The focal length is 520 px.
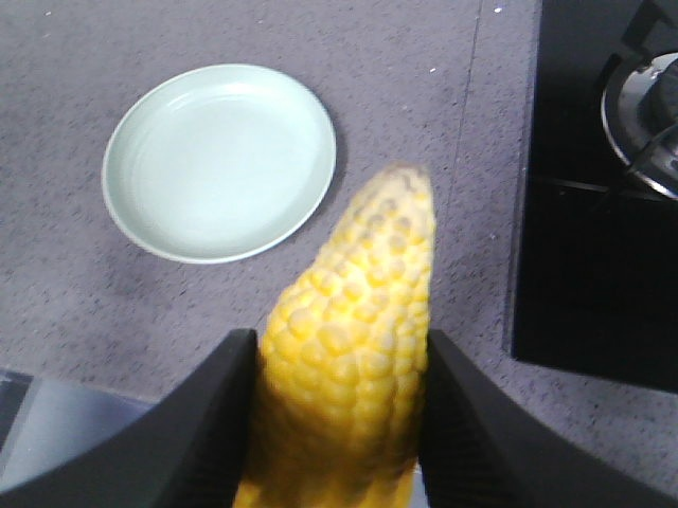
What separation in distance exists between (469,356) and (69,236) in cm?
34.0

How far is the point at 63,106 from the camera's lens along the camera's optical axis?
20.29 inches

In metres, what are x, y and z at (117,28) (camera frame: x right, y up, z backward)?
(-0.237, 0.223, -0.561)

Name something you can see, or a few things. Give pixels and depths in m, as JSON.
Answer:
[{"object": "black hob", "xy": [593, 212], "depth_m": 0.434}]

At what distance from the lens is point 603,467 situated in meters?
0.070

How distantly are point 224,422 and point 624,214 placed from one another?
43.0cm

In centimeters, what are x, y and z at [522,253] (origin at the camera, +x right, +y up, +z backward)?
(14.4, -1.2, -41.6)

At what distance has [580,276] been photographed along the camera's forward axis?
0.407m

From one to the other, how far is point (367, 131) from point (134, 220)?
0.215 meters

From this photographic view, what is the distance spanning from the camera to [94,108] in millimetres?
510

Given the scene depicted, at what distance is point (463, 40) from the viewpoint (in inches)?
20.52

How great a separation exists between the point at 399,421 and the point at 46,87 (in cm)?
55.9

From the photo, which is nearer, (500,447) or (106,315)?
(500,447)

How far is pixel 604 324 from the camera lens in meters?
0.389

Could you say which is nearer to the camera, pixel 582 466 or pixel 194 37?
pixel 582 466

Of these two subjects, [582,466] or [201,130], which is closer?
[582,466]

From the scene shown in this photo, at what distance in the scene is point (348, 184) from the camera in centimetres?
44.9

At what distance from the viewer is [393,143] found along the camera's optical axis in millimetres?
466
